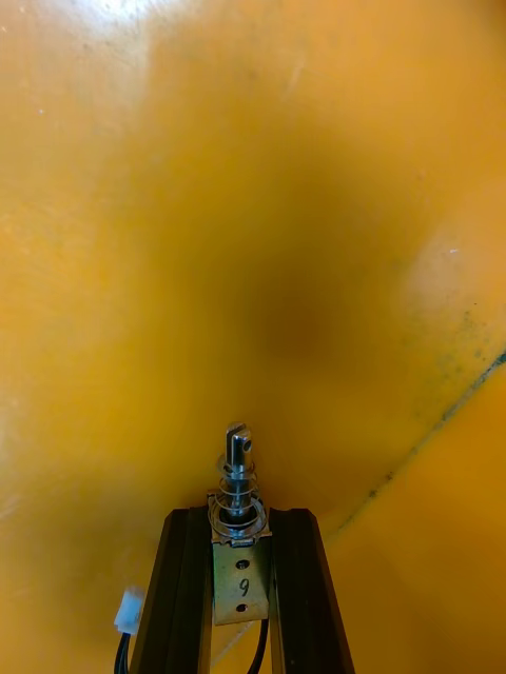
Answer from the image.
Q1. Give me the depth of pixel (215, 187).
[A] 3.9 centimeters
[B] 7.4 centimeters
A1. [B]

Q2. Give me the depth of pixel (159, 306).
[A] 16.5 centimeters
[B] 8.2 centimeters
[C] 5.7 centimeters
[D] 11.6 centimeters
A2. [B]

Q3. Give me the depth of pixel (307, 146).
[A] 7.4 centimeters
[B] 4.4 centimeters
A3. [A]

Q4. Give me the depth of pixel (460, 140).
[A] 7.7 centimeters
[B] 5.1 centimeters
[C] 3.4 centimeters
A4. [A]

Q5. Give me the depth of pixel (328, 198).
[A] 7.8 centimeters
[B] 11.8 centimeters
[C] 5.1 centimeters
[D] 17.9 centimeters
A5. [A]

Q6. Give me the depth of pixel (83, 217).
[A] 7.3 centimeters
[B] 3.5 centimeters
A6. [A]

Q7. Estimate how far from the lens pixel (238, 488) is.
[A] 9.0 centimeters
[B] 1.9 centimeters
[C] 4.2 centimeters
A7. [A]

